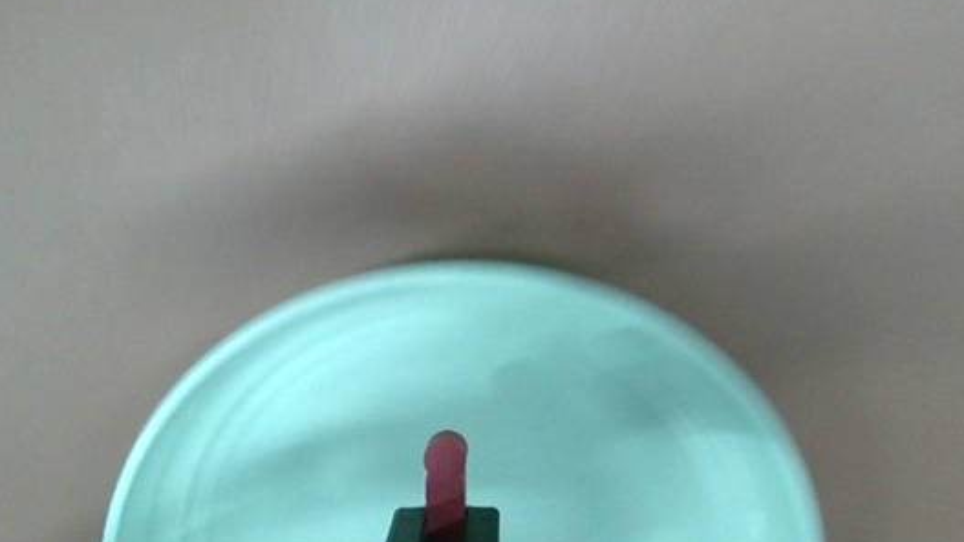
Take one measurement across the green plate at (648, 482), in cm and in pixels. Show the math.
True size ~ 17.8 cm
Edge pixels: (133, 448), (811, 486)
Size in the image = sqrt((811 - 133)**2 + (486 - 448)**2) = 679 px
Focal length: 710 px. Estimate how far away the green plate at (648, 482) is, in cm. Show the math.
Distance from the camera = focal length * true size / size in the image = 710 * 17.8 / 679 = 18.6 cm
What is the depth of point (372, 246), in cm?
19.6
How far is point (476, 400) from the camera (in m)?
0.199
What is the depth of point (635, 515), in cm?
20.8
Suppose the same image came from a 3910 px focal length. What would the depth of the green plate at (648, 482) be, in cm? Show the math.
Distance from the camera = focal length * true size / size in the image = 3910 * 17.8 / 679 = 102.5 cm
